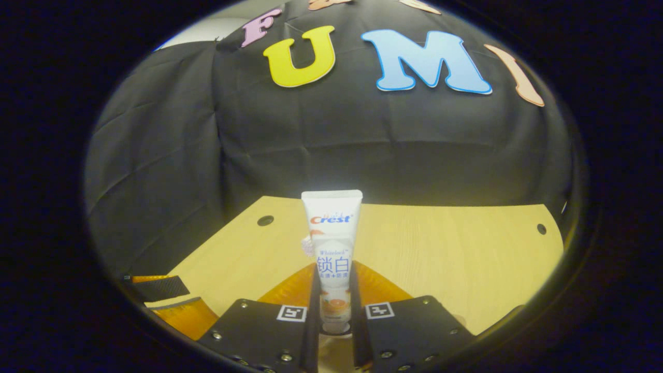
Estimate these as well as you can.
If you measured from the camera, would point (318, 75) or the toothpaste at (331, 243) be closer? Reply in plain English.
Of point (318, 75) and the toothpaste at (331, 243), the camera is closer to the toothpaste at (331, 243).
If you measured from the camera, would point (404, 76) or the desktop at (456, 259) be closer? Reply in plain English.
Of point (404, 76) and the desktop at (456, 259), the camera is closer to the desktop at (456, 259).
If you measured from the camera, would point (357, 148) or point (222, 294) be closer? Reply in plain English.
Of point (357, 148) and point (222, 294), the camera is closer to point (222, 294).
